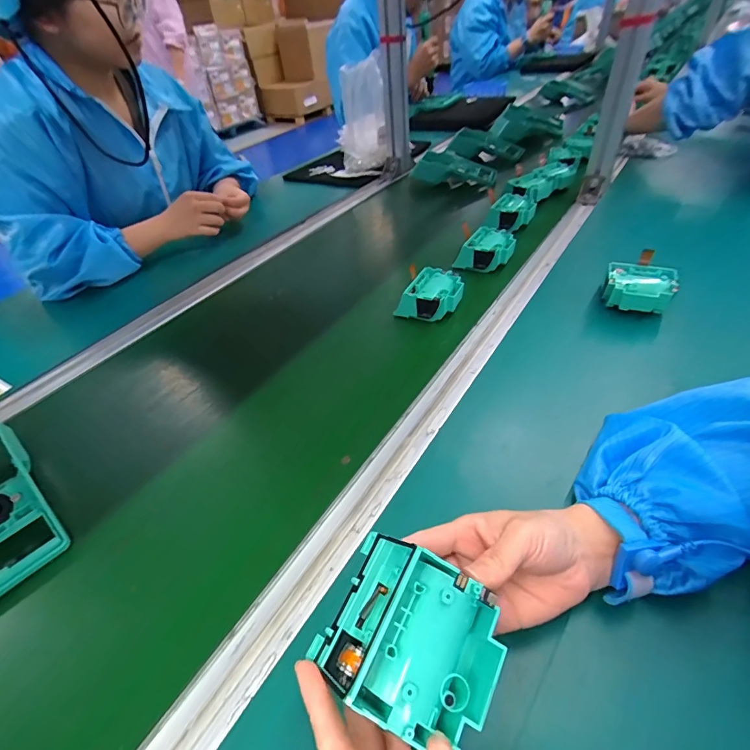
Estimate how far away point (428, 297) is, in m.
0.53
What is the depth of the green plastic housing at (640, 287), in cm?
49.9
